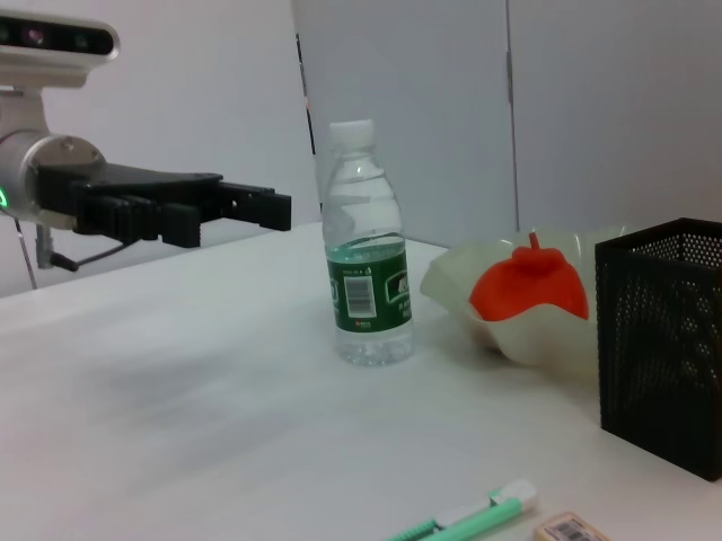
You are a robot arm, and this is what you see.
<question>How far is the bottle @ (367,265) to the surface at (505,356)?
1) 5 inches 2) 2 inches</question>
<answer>1) 5 inches</answer>
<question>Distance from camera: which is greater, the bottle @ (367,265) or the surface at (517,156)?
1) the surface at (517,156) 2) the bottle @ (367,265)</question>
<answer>1) the surface at (517,156)</answer>
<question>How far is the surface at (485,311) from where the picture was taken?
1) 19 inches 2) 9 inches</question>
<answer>1) 19 inches</answer>
